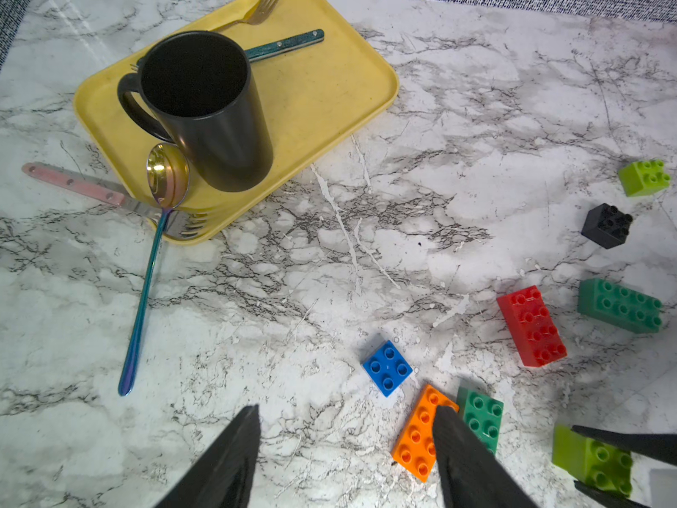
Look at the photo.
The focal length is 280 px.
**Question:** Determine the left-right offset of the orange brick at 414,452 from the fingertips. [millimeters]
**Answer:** 58 millimeters right.

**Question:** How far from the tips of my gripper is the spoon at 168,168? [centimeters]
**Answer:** Distance is 25.2 centimeters.

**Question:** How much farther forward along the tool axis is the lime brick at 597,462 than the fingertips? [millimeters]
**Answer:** Approx. 57 millimeters.

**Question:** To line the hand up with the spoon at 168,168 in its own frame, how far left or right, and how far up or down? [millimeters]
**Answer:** It's 154 millimeters left and 42 millimeters up.

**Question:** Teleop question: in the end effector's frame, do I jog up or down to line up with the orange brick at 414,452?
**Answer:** The gripper should go down.

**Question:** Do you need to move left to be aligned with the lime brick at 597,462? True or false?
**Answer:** False.

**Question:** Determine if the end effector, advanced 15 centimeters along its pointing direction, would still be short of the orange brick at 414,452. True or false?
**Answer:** False.

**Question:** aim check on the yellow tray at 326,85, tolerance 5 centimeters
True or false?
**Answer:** False.

